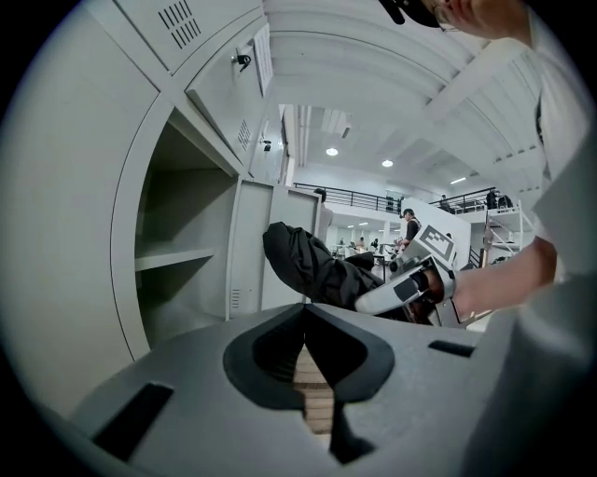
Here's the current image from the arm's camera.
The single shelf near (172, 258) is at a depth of 21 cm.
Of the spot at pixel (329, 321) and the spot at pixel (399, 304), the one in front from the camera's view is the spot at pixel (329, 321).
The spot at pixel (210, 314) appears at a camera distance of 36 cm.
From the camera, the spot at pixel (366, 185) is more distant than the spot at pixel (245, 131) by 507 cm.
